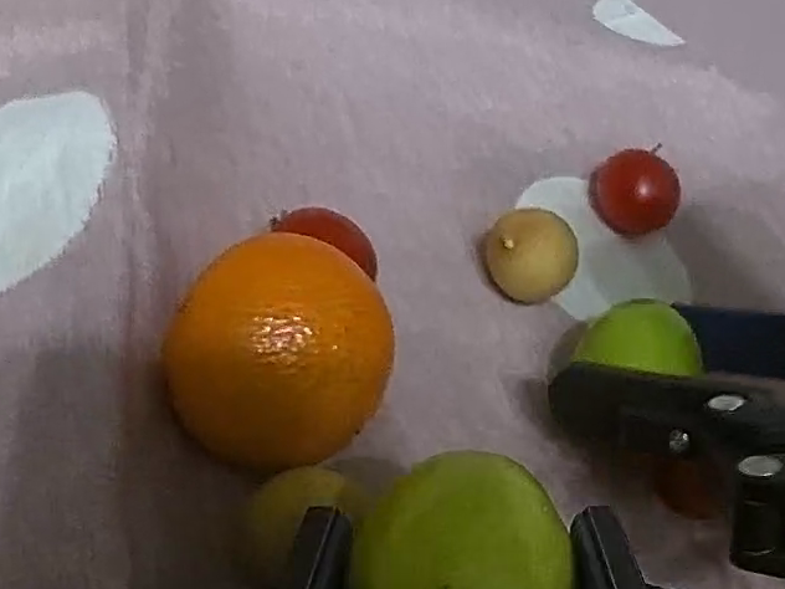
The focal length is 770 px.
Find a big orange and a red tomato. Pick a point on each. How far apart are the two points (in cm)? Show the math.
Big orange: pixel (281, 341), depth ≈ 13.1 cm
Red tomato: pixel (632, 190), depth ≈ 25.3 cm
Offset in the image plane ≈ 10.2 cm
Depth offset = 25.3 - 13.1 = 12.2 cm
Straight-line distance = sqrt(offset in the image plane^2 + depth offset^2) = sqrt(10.2^2 + 12.2^2) = 15.9 cm
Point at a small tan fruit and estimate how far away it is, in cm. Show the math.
Pixel: (529, 246)
Edge pixels: (488, 273), (574, 235)
Span in pixels = sqrt((574 - 488)^2 + (273 - 235)^2) = 94 px
Real span ≈ 2.7 cm
Depth = focal length * real span / span in pixels = 770 * 2.7 / 94 = 22.1 cm
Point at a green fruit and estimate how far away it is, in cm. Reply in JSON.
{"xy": [460, 577], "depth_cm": 9.6}
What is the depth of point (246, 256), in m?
0.139
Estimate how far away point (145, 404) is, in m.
0.128
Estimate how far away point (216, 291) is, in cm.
13.3
